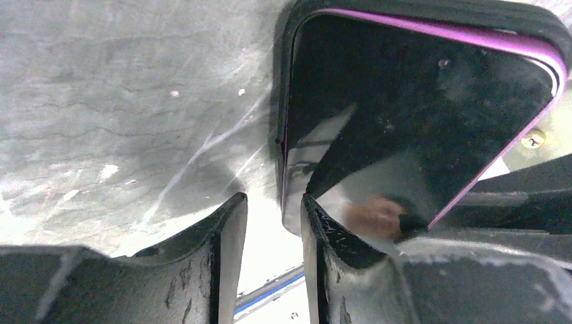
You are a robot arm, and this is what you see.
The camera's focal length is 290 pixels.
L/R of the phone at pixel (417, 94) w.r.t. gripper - Right.
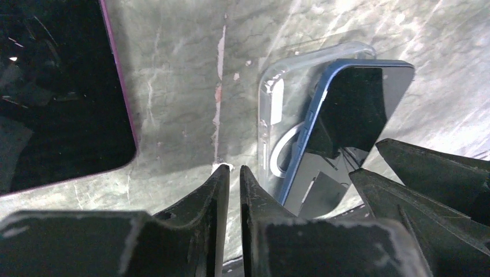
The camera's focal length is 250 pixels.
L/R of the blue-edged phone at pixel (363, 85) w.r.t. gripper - Right.
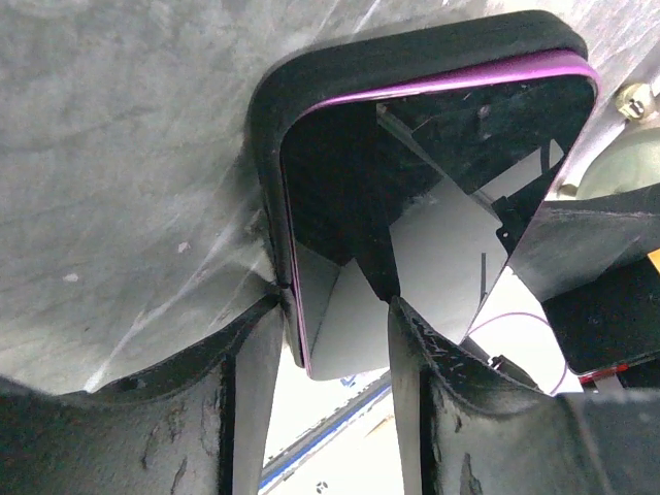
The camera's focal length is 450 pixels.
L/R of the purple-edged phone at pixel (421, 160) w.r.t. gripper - Right.
